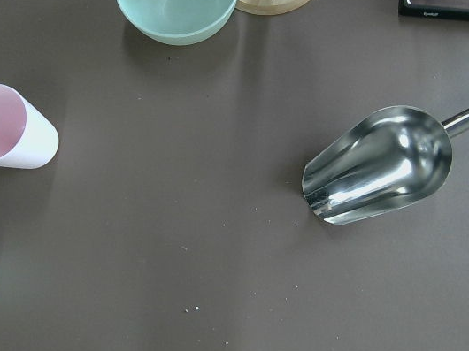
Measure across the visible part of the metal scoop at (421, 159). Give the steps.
Physical span ≈ 8.8 cm
Endpoints: (404, 106), (432, 191)
Span in the image = √((432 − 404)² + (191 − 106)²) = 89 px
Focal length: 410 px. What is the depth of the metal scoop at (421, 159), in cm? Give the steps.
Depth = focal length × physical span ÷ span in the image = 410 × 8.8 ÷ 89 = 40.5 cm
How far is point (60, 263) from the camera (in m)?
0.426
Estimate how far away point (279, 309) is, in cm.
40.8
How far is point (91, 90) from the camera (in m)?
0.470
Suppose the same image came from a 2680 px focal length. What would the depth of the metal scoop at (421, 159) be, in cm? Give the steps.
Depth = focal length × physical span ÷ span in the image = 2680 × 8.8 ÷ 89 = 265.0 cm
